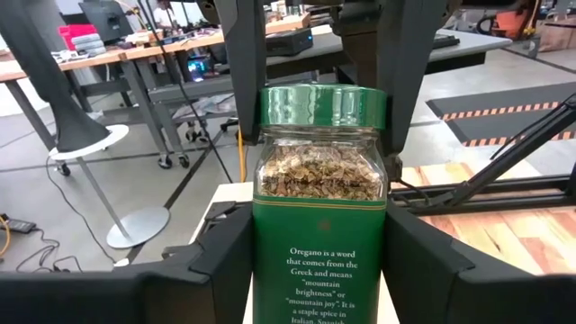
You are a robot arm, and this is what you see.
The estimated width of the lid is 1.1 cm.
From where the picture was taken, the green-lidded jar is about 8.6 cm away.
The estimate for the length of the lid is 3.9 cm.
